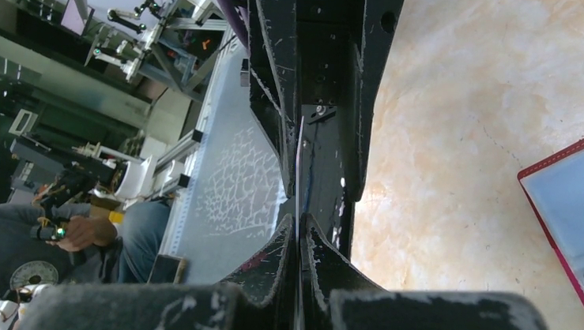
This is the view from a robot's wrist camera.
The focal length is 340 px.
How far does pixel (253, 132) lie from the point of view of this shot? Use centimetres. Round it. 62 centimetres
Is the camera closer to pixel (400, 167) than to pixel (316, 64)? No
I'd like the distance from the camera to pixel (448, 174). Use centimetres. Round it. 28 centimetres
